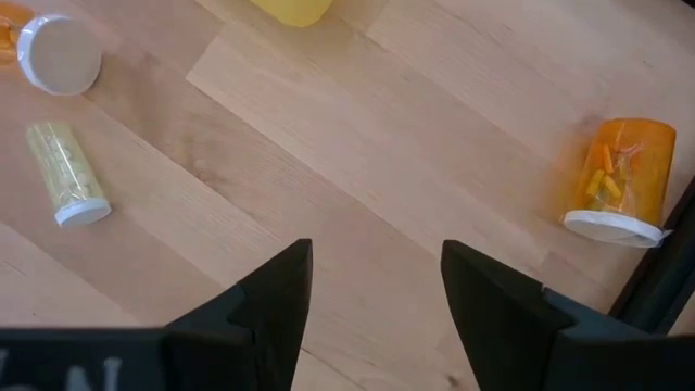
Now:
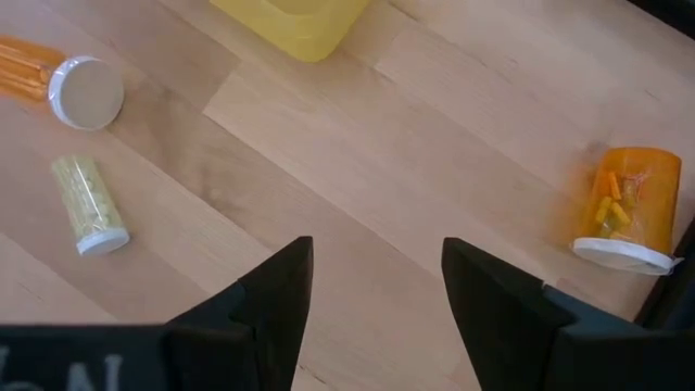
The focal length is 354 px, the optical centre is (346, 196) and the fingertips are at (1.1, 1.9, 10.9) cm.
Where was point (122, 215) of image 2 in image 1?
[102, 185]
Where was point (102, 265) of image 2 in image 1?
[83, 236]
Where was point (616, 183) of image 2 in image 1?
[609, 156]
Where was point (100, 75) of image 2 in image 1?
[73, 35]
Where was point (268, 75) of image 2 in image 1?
[254, 40]
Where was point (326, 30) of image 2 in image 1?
out of view
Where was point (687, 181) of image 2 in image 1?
[682, 153]
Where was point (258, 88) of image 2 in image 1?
[244, 54]
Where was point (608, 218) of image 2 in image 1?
[600, 191]
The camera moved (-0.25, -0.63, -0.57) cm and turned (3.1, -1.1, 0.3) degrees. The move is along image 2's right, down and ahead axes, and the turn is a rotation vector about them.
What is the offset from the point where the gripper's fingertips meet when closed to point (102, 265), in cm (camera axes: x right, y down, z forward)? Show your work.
In image 1: (83, 236)
Lens distortion: small
With the camera's turn undone = (83, 236) rotated by (-3.1, 1.1, -0.3) degrees = (92, 256)
Shift in x = 92 - 102 = -10 px
Pixels from centre = 92 - 346 = -254 px
Depth = (focal length * move right - pixels from centre * move ahead) / shift = (354 * (-0.25) - (-254) * (-0.57)) / (-10) = (-88.5 - 144.78) / (-10) = -233.28 / (-10) = 23.3 cm
Right of the camera ≈ -16.2 cm
Down from the camera ≈ 4.6 cm
Offset = (right, down, depth) - fingertips = (-16.2, 4.6, 23.3) - (1.1, 1.9, 10.9) = (-17.3, 2.7, 12.4) cm
Between the fingers? no
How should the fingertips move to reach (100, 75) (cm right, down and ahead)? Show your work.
In image 1: (73, 35)
Lens distortion: small
With the camera's turn undone = (73, 35) rotated by (-3.1, 1.1, -0.3) degrees = (89, 61)
Shift in y = 61 - 75 = -14 px
Pixels from centre = 61 - 196 = -135 px
Depth = (focal length * move down - pixels from centre * move ahead) / shift = (354 * (-0.63) - (-135) * (-0.57)) / (-14) = (-223.02 - 76.95) / (-14) = -299.97 / (-14) = 21.4 cm
Right of the camera ≈ -15.1 cm
Down from the camera ≈ -7.4 cm
Offset = (right, down, depth) - fingertips = (-15.1, -7.4, 21.4) - (1.1, 1.9, 10.9) = (-16.2, -9.3, 10.5) cm
Between the fingers? no
